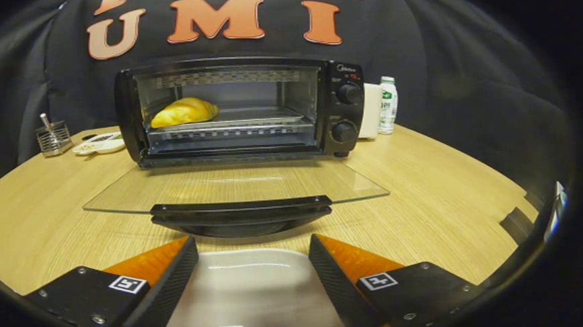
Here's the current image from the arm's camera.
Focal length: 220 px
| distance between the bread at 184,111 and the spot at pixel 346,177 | 0.262 meters |
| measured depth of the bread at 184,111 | 0.282 meters |
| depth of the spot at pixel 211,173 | 0.309 meters |
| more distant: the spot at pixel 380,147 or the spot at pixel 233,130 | the spot at pixel 380,147 |
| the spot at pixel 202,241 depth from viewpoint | 0.181 meters |
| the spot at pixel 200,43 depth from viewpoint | 0.732 meters |
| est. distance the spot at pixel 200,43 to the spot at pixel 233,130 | 0.727 meters |
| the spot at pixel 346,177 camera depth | 0.320 meters |
